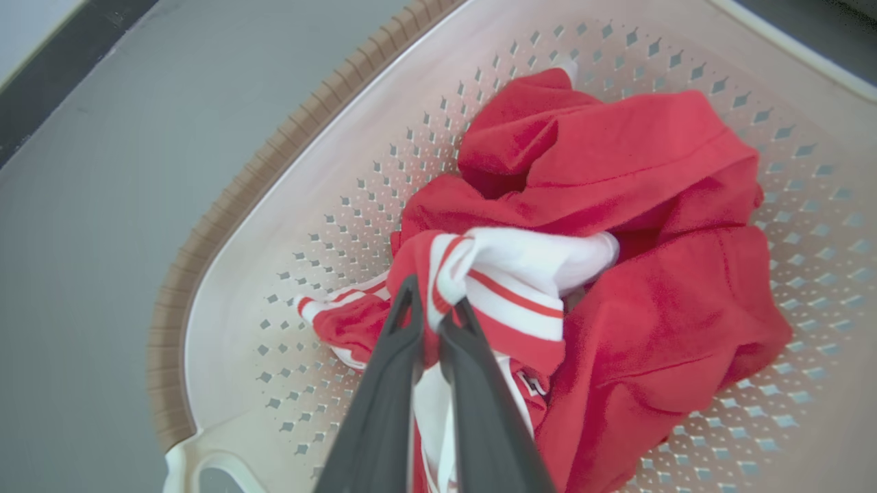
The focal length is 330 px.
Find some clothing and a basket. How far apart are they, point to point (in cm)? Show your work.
Clothing: at (632, 168), depth ≈ 13.5 cm
Basket: at (251, 385), depth ≈ 16.5 cm
Gap across the image ≈ 20.1 cm
Depth gap = 16.5 - 13.5 = 3.0 cm
Total distance = sqrt(gap across the image^2 + depth gap^2) = sqrt(20.1^2 + 3.0^2) = 20.3 cm
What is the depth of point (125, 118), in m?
0.376
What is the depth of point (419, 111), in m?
0.192
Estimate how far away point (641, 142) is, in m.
0.131
